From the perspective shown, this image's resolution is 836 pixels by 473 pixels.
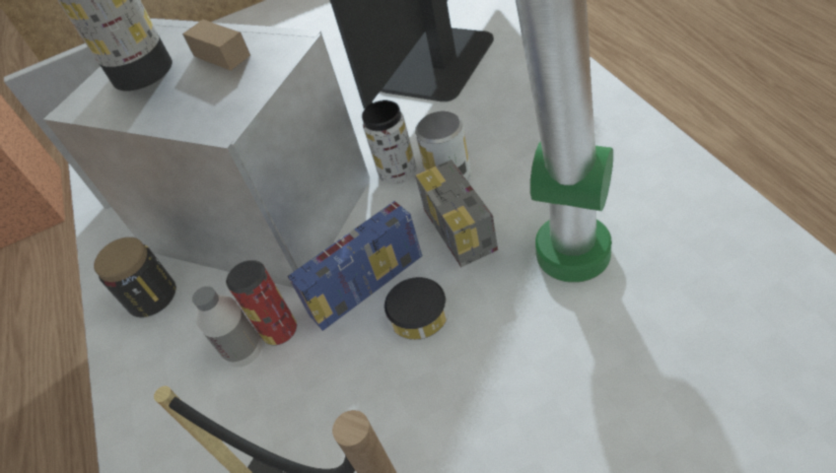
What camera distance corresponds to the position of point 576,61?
0.607 m

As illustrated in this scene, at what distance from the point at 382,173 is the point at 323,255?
0.239 meters

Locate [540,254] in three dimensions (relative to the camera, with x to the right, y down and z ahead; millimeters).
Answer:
(168, 25, 906)

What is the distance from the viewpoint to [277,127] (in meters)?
0.851

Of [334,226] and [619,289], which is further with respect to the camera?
[334,226]

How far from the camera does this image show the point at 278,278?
987mm

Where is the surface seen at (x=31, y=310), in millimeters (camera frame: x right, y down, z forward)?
(-1257, 242, 2149)

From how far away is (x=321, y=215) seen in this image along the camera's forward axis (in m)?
0.990

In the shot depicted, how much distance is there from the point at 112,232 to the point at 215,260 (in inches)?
10.02

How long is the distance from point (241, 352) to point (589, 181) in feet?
1.659

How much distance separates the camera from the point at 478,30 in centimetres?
132.9

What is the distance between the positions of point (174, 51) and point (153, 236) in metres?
0.290

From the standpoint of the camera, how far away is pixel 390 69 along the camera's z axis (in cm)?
113.7

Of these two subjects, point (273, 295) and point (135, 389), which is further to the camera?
point (135, 389)

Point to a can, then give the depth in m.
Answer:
(443, 141), 0.982 m

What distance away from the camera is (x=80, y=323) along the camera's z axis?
2073 millimetres

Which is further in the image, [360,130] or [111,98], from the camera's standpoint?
[360,130]

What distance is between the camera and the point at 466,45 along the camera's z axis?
1301 mm
